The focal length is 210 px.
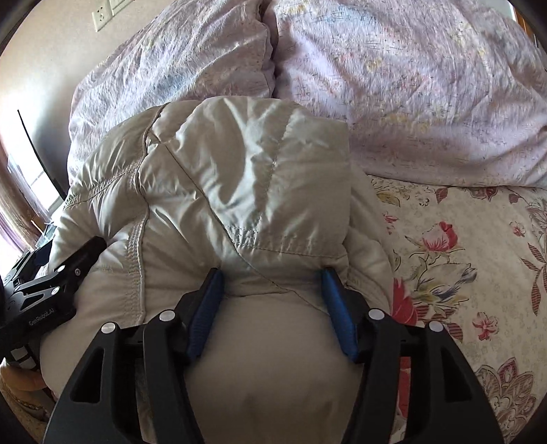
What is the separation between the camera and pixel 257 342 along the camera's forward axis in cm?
8.1

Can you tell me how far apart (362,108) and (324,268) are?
188mm

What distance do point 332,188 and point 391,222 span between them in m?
0.107

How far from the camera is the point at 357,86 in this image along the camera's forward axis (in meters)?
0.188

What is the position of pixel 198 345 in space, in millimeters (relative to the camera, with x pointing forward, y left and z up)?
(69, 29, -47)

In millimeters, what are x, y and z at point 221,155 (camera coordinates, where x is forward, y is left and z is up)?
(120, 31, 39)

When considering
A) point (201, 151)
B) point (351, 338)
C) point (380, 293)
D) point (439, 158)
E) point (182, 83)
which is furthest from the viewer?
point (182, 83)

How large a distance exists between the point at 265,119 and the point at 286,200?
54 mm

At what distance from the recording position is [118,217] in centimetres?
12.6

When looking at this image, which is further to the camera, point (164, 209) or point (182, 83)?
point (182, 83)

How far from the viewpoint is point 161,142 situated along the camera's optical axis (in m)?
0.135

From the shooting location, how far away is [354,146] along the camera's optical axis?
22.4 cm

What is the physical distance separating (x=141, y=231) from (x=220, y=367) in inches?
3.61

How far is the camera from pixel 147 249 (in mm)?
109

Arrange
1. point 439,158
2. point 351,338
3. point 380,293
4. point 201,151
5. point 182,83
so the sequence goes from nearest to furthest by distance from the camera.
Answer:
point 351,338 → point 380,293 → point 201,151 → point 439,158 → point 182,83

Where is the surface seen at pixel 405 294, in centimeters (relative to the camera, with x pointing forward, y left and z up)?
(12.9, -9.6, -5.3)

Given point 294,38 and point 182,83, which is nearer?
point 294,38

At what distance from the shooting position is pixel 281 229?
0.102 metres

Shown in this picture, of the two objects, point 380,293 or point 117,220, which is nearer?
point 380,293

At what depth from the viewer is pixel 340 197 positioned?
0.348 feet

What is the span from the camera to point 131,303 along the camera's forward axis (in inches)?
3.54

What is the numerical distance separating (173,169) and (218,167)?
33 millimetres

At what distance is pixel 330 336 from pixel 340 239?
48 mm
